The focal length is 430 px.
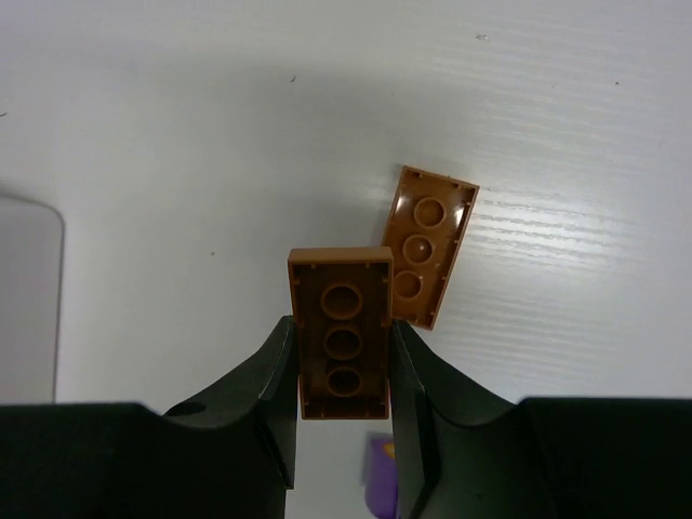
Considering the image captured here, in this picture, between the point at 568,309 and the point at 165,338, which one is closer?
the point at 568,309

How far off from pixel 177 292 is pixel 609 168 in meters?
0.20

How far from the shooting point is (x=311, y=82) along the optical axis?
18.2 centimetres

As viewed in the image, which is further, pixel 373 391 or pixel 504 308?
pixel 504 308

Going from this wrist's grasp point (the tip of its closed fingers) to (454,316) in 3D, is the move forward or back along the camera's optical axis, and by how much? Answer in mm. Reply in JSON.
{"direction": "forward", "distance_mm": 43}

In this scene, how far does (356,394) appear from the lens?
0.14 m

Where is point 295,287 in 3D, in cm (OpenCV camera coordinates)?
(-1.8, 0.7, 13.0)

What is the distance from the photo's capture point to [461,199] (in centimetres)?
17.5

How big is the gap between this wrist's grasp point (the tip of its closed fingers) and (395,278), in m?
0.04

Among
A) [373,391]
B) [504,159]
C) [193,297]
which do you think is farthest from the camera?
[193,297]

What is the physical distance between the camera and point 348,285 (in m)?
0.13

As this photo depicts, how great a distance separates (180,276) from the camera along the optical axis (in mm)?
207

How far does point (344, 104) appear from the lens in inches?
7.15

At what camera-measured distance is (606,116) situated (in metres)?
0.17

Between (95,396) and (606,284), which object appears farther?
(95,396)

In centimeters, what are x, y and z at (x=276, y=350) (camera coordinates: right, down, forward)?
(-2.0, 2.2, 10.9)

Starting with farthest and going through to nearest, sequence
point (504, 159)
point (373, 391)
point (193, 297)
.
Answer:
point (193, 297)
point (504, 159)
point (373, 391)

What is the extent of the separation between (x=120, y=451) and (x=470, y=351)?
0.18 metres

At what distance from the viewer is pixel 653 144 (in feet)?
0.55

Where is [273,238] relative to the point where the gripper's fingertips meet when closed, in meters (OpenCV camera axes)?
(-0.035, -0.034, 0.048)

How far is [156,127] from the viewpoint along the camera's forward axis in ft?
0.64

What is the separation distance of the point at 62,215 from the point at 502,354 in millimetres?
223

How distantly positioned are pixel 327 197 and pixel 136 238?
9.7 cm

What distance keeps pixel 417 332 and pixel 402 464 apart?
0.480 feet

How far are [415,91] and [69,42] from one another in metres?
0.16

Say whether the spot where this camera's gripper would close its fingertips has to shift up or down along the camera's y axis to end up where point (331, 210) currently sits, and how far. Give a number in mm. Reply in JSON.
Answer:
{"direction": "up", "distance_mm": 46}

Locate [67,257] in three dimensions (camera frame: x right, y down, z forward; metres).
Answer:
(-0.146, -0.003, 0.214)
